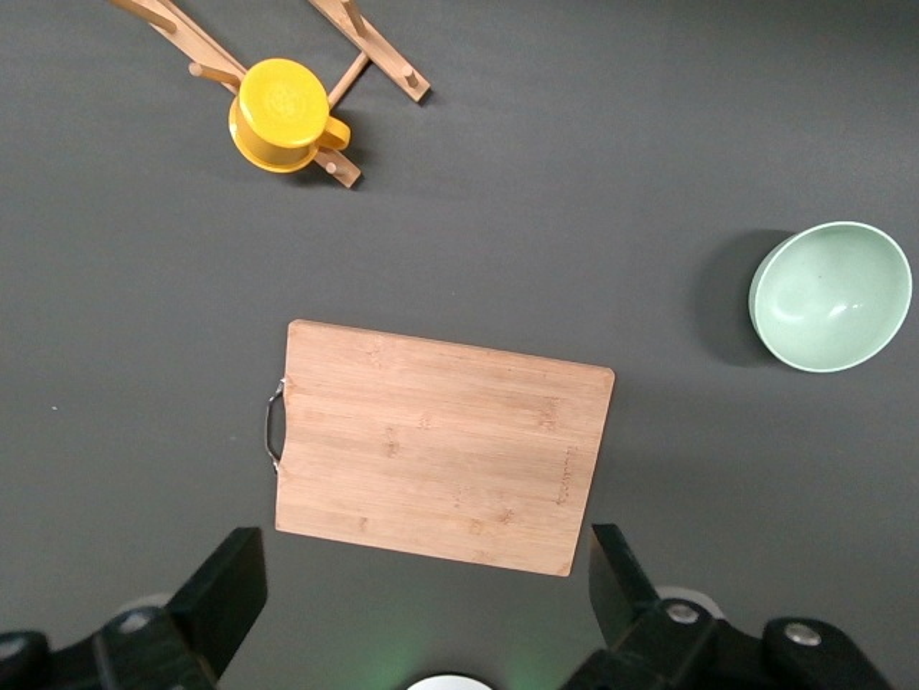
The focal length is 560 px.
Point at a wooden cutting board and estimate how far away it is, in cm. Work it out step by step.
Position in the image: (428, 446)
Edges: (287, 425), (592, 473)
Span in pixels = √((592 − 287)² + (473 − 425)²) = 309 px
Real span ≈ 32.4 cm
Depth = focal length × real span / span in pixels = 560 × 32.4 / 309 = 58.7 cm
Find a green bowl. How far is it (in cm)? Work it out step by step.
Position in the image: (830, 293)
Edges: (800, 232), (864, 360)
Span in pixels = √((864 − 800)² + (360 − 232)²) = 143 px
Real span ≈ 12.9 cm
Depth = focal length × real span / span in pixels = 560 × 12.9 / 143 = 50.5 cm
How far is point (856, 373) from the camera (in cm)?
55.8
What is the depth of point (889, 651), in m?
0.630
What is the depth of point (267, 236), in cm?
55.0
